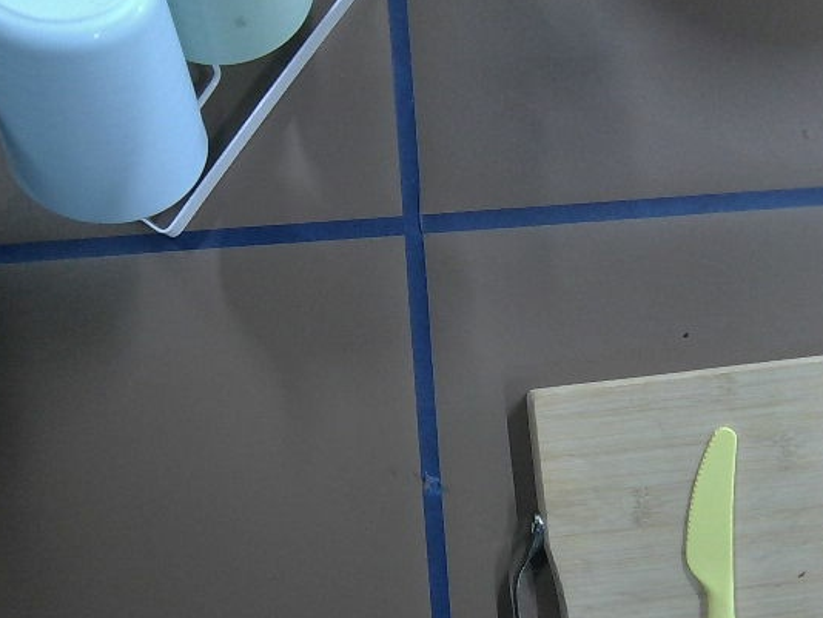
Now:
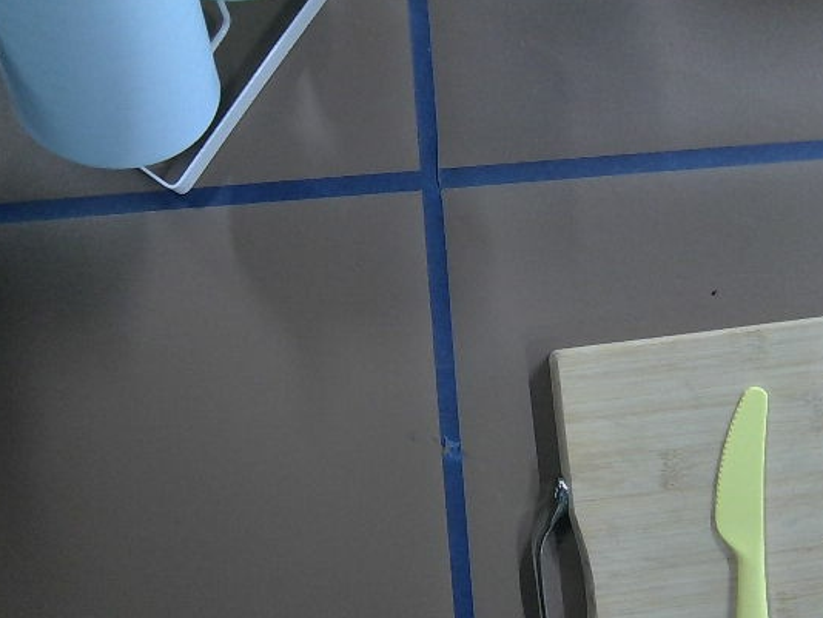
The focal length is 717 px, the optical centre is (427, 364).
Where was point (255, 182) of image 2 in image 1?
[243, 226]
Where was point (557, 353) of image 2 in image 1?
[533, 393]
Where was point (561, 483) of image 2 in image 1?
[537, 518]
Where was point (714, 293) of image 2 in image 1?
[686, 335]
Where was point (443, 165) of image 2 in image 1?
[424, 211]
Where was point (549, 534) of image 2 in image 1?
[525, 567]
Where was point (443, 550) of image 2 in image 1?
[422, 583]
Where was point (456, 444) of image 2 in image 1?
[436, 479]
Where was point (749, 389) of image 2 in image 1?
[719, 429]
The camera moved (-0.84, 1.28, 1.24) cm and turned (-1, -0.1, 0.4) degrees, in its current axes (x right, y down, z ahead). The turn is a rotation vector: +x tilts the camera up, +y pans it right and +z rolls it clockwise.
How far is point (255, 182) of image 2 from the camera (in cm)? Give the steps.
In image 1: (243, 226)
Lens distortion: small
Without the rotation = (243, 226) rotated by (1, 0.1, -0.4) degrees = (243, 214)
Disparity in y = 214 - 182 = 32 px
Pixels from centre = 214 - 364 = -150 px
Depth = (focal length × move down - pixels from centre × move ahead) / disparity = (717 × 1.28 - (-150) × 1.24) / 32 = (917.76 - (-186)) / 32 = 1103.76 / 32 = 34.5 cm
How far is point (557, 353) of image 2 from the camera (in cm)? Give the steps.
In image 1: (533, 393)
Lens distortion: small
Without the rotation = (533, 393) rotated by (1, 0.1, -0.4) degrees = (534, 380)
Disparity in y = 380 - 353 = 27 px
Pixels from centre = 380 - 364 = 16 px
Depth = (focal length × move down - pixels from centre × move ahead) / disparity = (717 × 1.28 - 16 × 1.24) / 27 = (917.76 - 19.84) / 27 = 897.92 / 27 = 33.3 cm
